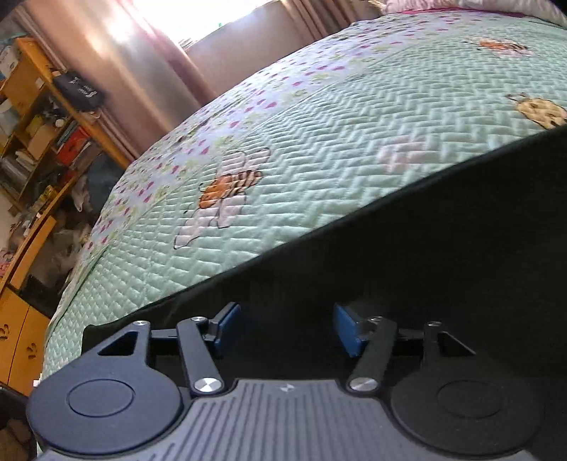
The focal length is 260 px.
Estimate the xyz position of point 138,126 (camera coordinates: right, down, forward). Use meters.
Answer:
(-1.066, -0.838, 1.548)

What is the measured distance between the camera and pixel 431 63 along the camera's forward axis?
1.029 feet

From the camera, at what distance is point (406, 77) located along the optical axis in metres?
0.312

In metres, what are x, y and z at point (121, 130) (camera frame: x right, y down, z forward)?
(-1.200, -0.812, 1.508)

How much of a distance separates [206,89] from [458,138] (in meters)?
1.899

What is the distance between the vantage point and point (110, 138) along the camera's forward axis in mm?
1447

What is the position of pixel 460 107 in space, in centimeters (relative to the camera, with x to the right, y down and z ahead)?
(18.9, -14.8, 21.4)

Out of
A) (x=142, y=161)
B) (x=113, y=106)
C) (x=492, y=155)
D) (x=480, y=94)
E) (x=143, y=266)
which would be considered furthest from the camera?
(x=113, y=106)

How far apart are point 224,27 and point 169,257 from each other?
2001mm

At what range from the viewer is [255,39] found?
1551 millimetres

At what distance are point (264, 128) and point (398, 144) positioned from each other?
0.868 feet

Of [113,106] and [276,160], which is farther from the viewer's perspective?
[113,106]

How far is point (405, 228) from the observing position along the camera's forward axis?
16.9cm

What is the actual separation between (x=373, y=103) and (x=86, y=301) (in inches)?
22.86

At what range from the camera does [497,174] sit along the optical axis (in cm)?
14.9

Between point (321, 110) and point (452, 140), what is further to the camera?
point (321, 110)

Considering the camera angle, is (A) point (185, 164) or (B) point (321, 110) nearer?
(B) point (321, 110)

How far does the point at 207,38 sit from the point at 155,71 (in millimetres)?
463

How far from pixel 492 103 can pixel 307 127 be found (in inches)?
9.73

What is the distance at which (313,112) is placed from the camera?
14.38 inches

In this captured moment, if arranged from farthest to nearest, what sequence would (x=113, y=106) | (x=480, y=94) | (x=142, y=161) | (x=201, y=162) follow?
(x=113, y=106), (x=142, y=161), (x=201, y=162), (x=480, y=94)

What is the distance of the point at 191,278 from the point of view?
25.4 centimetres

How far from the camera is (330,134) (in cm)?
29.9
